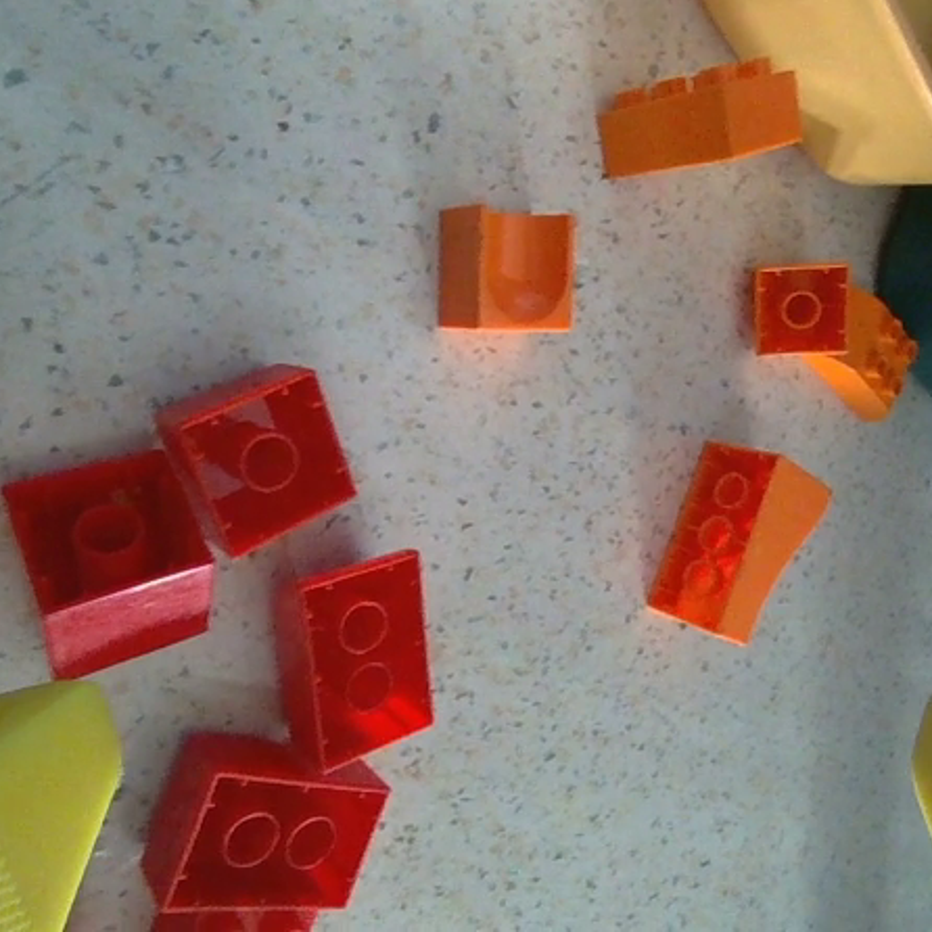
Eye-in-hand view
Horizontally, the gripper falls on this side of the tall orange wedge-shaped plastic brick at (755,504) in the photo: left
In the image, the tall orange wedge-shaped plastic brick at (755,504) is, relative to the red lego at (253,441), on the right.
depth from camera, the red lego at (253,441) vs the tall orange wedge-shaped plastic brick at (755,504): closer
